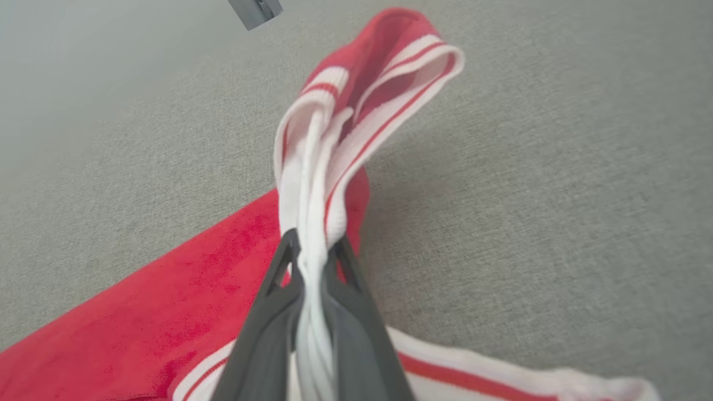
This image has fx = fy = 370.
**Question:** Which of the two, point (9,388) or point (78,182), is further from the camera? Answer in a sentence.
**Answer:** That would be point (78,182).

**Question:** Depth ordering question: point (569,5) in front of point (707,132) relative to the camera?
**Answer:** no

**Question:** Determine whether point (392,242) or point (580,322) is closer to the camera. Answer in a sentence.
**Answer:** Point (580,322) is closer to the camera.

**Question:** At what distance from the camera does point (142,387) appear? No need to be exact. Tell me briefly.
**Answer:** Close to 0.14 metres.

**Question:** Measure the straight-line distance from point (78,182) to point (580,322). No need to be exact. Tell me briefly.
**Answer:** Straight line: 0.34 metres.

